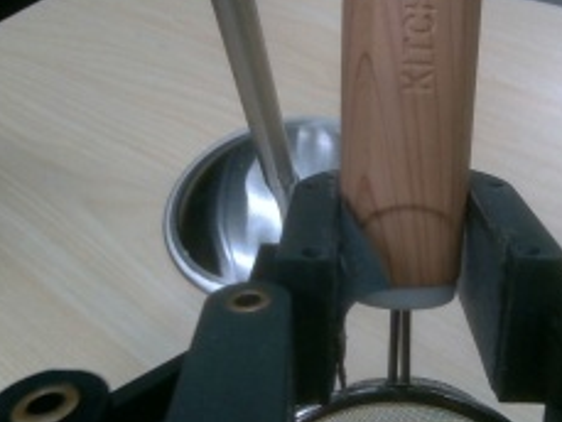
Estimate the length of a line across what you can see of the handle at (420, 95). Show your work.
Physical span ~ 2.2 cm
Edges: (342, 92), (472, 98)
Apparent span = sqrt((472 - 342)**2 + (98 - 92)**2) = 130 px
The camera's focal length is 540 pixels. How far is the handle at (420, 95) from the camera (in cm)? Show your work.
Depth = focal length * physical span / apparent span = 540 * 2.2 / 130 = 9.1 cm
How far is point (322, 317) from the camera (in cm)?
7.5
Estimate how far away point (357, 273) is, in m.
0.09
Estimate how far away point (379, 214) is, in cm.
9.3
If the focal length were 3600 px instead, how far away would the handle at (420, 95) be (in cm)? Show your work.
Depth = focal length * physical span / apparent span = 3600 * 2.2 / 130 = 60.9 cm
